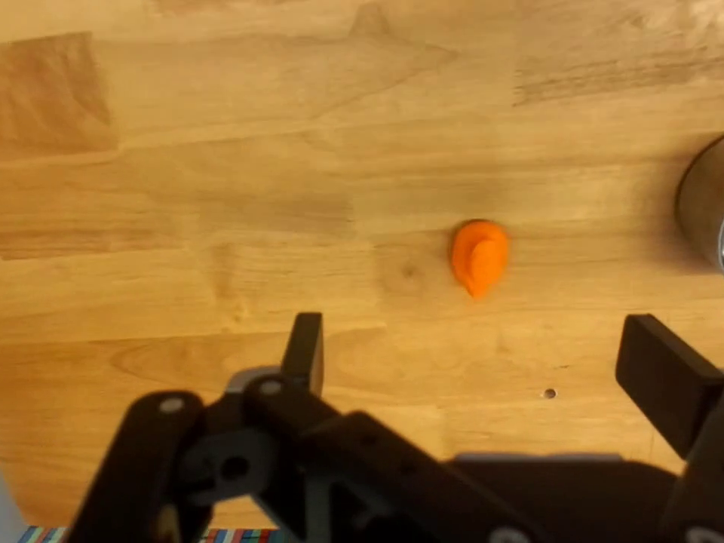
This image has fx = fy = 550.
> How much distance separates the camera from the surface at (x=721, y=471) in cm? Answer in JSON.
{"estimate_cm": 8.3}
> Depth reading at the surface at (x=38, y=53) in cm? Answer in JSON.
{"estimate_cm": 36.6}
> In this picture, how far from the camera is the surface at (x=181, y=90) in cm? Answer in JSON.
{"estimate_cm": 36.6}
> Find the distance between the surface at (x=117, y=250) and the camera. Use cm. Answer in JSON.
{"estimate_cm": 42.3}
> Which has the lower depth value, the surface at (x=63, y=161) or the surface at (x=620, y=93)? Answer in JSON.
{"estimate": "surface at (x=620, y=93)"}
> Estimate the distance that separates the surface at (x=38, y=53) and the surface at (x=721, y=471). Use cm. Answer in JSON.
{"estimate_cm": 42.5}
